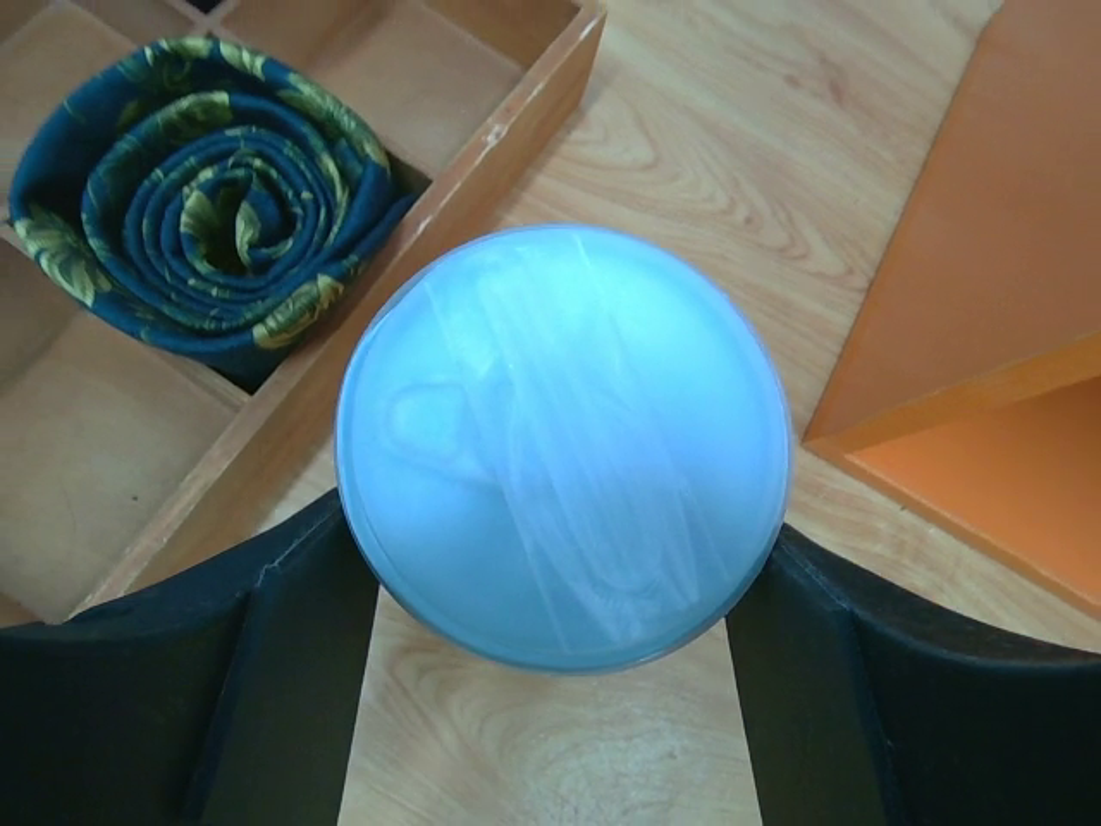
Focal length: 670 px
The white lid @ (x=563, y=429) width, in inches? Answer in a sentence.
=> In reality, the white lid @ (x=563, y=429) is 2.9 in wide.
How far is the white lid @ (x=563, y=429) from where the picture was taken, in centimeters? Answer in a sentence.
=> In camera coordinates, the white lid @ (x=563, y=429) has a depth of 10.7 cm.
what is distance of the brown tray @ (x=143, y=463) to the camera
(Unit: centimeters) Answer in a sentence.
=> The depth of the brown tray @ (x=143, y=463) is 20.8 cm.
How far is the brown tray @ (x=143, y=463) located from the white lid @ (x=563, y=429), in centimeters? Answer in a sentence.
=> A straight line from the brown tray @ (x=143, y=463) to the white lid @ (x=563, y=429) would be 16.6 cm long.
